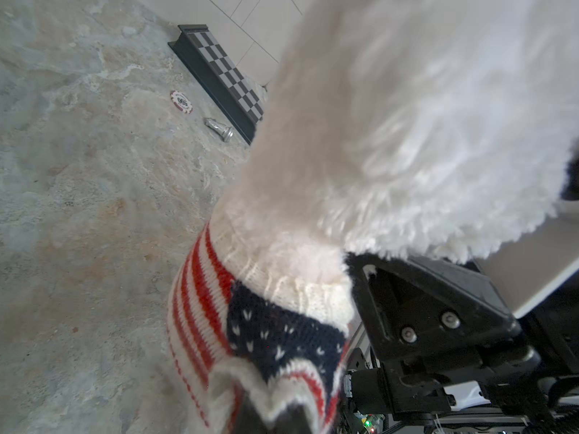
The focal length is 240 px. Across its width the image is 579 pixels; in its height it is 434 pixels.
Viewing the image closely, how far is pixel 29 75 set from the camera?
235 mm

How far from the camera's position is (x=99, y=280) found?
0.206 m

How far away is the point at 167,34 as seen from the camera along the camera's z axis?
477mm

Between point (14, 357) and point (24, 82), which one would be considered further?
point (24, 82)

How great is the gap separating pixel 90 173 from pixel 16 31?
165mm

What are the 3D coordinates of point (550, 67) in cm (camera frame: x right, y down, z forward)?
(4.5, -2.4, 4.8)

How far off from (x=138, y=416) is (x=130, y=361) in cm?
4.1

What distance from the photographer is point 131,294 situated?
22.2 centimetres

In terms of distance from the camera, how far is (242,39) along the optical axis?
65.3 centimetres

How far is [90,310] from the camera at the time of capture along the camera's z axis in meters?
0.190

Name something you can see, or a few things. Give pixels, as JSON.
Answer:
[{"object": "knit", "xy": [273, 338]}]

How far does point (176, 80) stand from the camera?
1.418 ft

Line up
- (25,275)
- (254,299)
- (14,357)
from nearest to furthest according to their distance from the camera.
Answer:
(254,299), (14,357), (25,275)

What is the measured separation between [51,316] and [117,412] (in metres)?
0.089

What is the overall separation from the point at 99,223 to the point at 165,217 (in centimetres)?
7.2

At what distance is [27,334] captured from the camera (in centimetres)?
15.5

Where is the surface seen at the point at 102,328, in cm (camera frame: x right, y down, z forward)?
(-16.1, 9.0, 19.2)

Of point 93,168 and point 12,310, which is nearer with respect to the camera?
point 12,310
